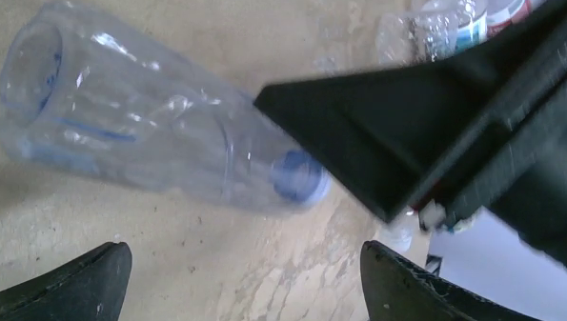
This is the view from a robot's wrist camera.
Calculate the distance from the bottle at x=140, y=121 to the point at x=260, y=237. Give it in mm. No need to be exact. Just the number.
129

Calculate the distance from the point at x=156, y=268 to the point at x=438, y=154. Give it in mm. No need to be exact. Just the number.
154

Calculate the distance from the point at x=162, y=198 to the point at x=547, y=168. Give it in mm. No need to be exact. Just the number.
173

Calculate the distance from the point at x=161, y=135 to the point at x=79, y=52. Give it in mm. No need to be exact. Just the number.
55

Determine whether the bottle at x=140, y=121 is positioned at a distance of less than 90mm from the camera.
no

What distance separates the point at x=547, y=168 from the camera, in mm? No need to be exact. Just the number.
161

I need to know: is the point at x=79, y=52 nearer the camera than the point at x=260, y=237 is?
yes

